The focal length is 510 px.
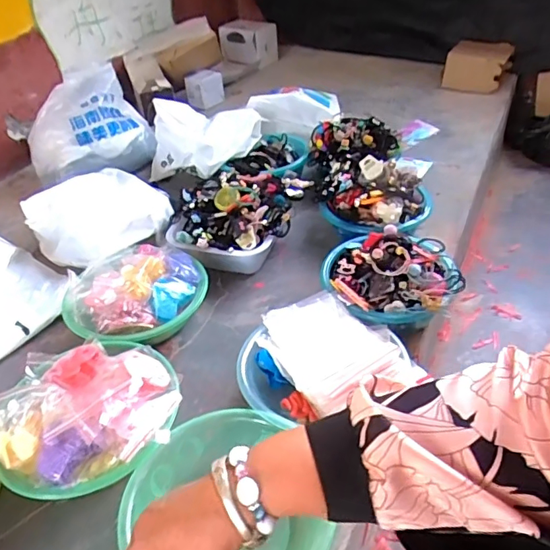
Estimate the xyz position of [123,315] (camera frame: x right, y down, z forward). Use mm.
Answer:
(-246, 65, 828)

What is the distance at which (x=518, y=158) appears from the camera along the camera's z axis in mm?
1615

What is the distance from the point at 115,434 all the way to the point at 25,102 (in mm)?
1162

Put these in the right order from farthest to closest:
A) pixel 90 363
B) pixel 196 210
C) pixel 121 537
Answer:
pixel 196 210 → pixel 90 363 → pixel 121 537

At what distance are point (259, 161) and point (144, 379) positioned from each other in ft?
2.356

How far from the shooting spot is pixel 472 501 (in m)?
0.315

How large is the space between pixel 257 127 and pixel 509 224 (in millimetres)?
759

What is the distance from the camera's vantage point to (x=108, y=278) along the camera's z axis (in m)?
0.868

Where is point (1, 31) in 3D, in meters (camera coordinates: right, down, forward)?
(-0.756, -0.674, 1.403)

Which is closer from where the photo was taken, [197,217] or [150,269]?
[150,269]

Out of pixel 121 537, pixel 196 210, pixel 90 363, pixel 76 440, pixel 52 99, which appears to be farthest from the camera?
pixel 52 99

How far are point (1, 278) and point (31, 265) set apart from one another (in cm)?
6.1

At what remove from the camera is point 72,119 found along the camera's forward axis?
1.307 meters

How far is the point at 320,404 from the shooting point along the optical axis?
660 millimetres

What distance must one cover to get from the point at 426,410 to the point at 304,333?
43.6 cm

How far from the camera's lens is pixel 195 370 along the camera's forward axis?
2.686ft

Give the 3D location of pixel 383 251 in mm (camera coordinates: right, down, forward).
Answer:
(173, -38, 802)

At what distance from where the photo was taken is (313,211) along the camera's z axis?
1.075 meters

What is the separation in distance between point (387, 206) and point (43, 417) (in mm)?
676

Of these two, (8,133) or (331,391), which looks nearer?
(331,391)

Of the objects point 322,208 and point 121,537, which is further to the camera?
point 322,208

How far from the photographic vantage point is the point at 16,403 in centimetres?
67.9

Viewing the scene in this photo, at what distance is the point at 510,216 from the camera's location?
1459mm
